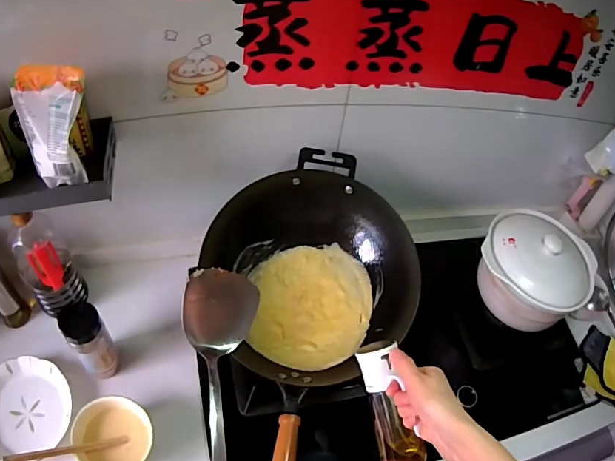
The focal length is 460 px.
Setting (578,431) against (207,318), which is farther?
(578,431)

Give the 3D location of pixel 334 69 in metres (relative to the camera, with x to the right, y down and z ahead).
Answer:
(0.042, -0.247, 0.669)

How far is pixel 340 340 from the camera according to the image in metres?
0.707

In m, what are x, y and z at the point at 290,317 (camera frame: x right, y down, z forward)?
(-0.028, 0.144, 0.745)

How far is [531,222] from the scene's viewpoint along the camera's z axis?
0.767 meters

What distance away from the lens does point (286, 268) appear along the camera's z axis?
30.50 inches

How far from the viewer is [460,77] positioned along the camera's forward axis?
0.728 m

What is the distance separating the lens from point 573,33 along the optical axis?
68.1cm

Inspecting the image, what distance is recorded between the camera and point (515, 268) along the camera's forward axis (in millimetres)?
716

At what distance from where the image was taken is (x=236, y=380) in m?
0.706

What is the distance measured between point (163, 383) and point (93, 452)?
6.54 inches

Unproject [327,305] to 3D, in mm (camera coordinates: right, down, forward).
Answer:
(34, 128, 771)

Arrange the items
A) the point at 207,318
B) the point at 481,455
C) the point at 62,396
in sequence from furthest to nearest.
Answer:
the point at 62,396 > the point at 207,318 > the point at 481,455

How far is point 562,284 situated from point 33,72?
868 mm

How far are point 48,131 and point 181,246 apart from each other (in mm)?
395

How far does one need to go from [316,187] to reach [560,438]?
0.696 meters

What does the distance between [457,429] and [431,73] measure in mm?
549

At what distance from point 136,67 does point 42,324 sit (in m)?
0.492

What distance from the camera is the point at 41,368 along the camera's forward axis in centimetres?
66.1

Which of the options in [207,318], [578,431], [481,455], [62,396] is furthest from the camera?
[578,431]

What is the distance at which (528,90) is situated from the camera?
0.773 m
